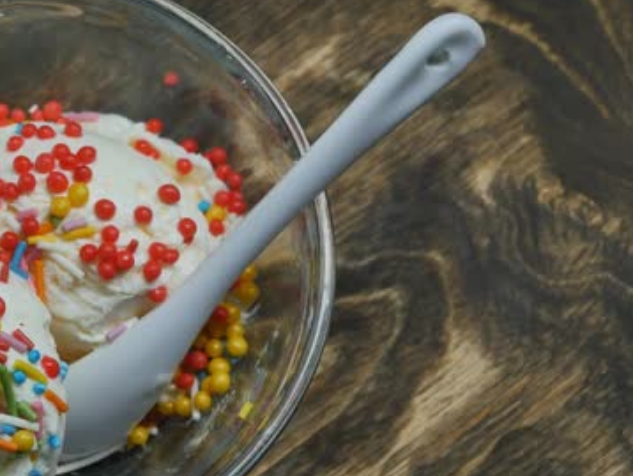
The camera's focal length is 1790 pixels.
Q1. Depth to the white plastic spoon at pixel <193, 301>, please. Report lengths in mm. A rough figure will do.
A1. 345

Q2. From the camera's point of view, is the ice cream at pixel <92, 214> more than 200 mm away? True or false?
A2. True.

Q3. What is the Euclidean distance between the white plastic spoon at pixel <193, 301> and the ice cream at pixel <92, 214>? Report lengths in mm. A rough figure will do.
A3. 27

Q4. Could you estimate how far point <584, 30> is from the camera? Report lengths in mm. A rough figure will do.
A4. 408

